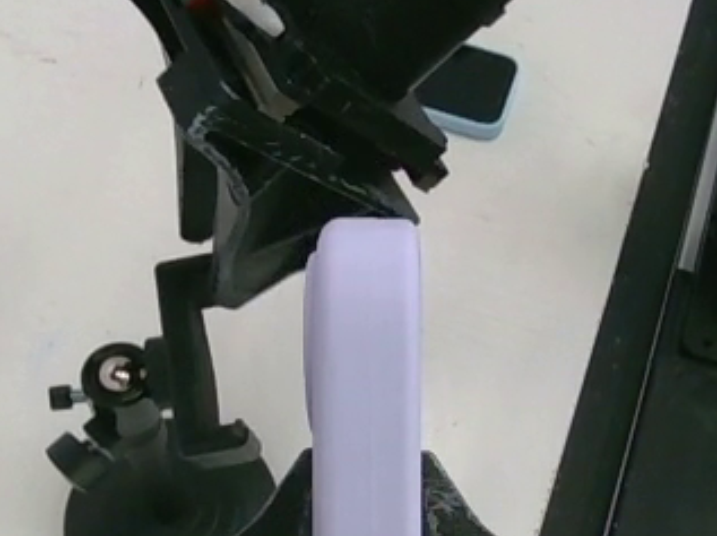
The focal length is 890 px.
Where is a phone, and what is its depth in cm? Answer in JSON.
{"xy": [365, 331], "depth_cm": 10.4}
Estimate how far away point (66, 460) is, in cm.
32.9
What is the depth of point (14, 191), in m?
0.56
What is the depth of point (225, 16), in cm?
22.0
